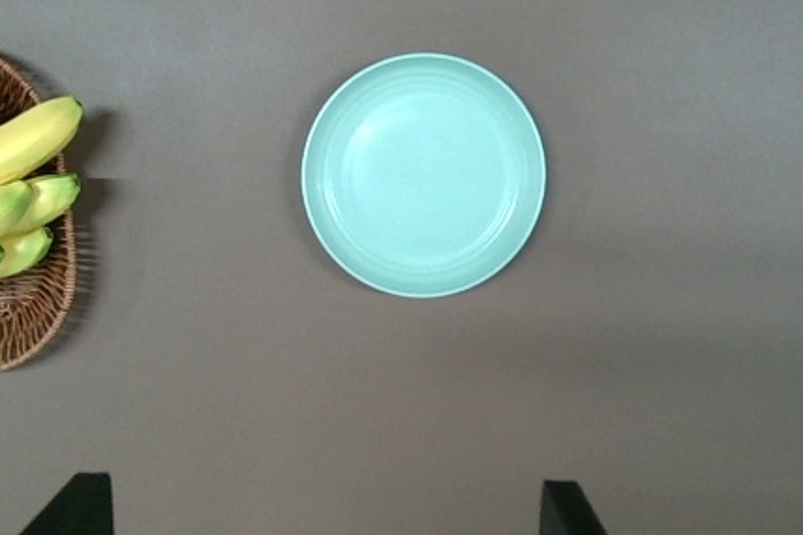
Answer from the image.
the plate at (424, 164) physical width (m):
0.197
